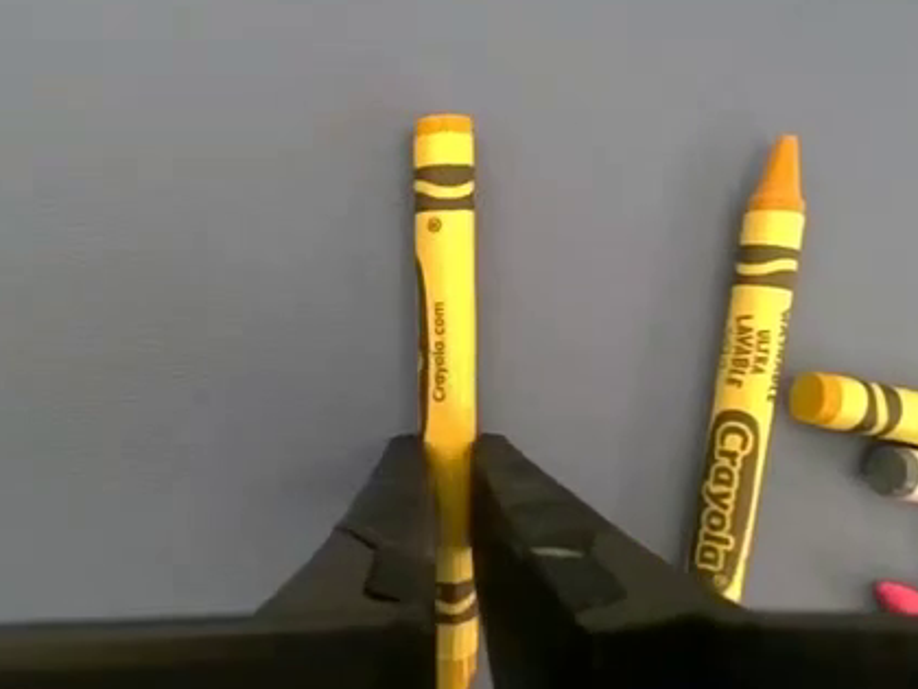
- The gripper needs to line up with the yellow crayon located at column 444, row 276; what side-to-side move does that take? Roughly is fine.
- Maybe 2mm to the left.
- Operator question: is the orange crayon located at column 750, row 364 on the right of the gripper?
- yes
- To aim straight at the orange crayon located at column 750, row 364, how far up or down in the tool frame should the gripper travel? Roughly is fine.
- Estimate: 18mm up.
